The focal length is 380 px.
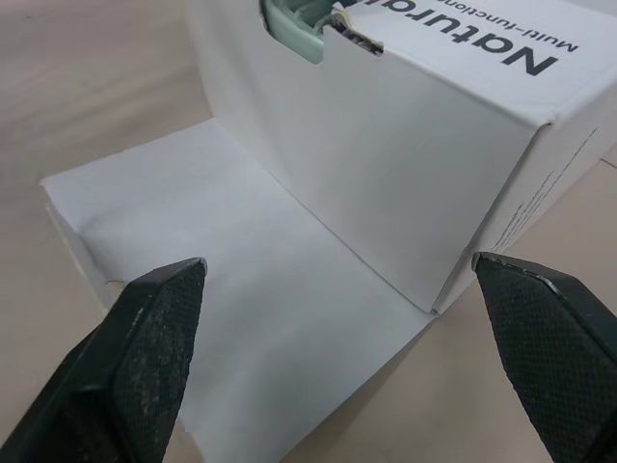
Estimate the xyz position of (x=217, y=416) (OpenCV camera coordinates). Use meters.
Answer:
(-0.028, 0.058, 0.119)

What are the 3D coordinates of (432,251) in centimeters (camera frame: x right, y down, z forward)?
(3.6, 0.6, 11.0)

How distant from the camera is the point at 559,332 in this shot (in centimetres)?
6.7

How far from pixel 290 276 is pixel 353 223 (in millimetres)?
32

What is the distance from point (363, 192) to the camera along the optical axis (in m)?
0.12

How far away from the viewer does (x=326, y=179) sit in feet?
0.45

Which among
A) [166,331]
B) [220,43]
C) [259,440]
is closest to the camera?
[166,331]

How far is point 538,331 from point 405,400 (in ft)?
0.20

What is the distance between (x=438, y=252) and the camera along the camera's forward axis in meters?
0.11

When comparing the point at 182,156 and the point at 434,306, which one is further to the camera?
the point at 182,156

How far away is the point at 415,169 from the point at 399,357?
0.220 feet

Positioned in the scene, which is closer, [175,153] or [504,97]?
[504,97]

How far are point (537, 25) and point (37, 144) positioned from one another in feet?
0.75

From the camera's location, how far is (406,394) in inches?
4.81

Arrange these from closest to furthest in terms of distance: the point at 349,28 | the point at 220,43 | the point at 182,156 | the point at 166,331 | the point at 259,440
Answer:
the point at 166,331 < the point at 349,28 < the point at 259,440 < the point at 220,43 < the point at 182,156

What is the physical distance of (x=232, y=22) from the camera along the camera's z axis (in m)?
0.13

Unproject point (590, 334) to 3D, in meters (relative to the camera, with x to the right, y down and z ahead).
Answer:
(0.046, 0.017, 0.061)

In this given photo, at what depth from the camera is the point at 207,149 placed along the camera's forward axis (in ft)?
0.63

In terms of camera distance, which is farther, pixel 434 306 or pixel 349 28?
pixel 434 306

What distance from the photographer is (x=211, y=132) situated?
0.20 m

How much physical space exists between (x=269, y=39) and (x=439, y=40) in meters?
0.06

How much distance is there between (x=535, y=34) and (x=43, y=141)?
0.741 feet

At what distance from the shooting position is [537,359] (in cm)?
7.3
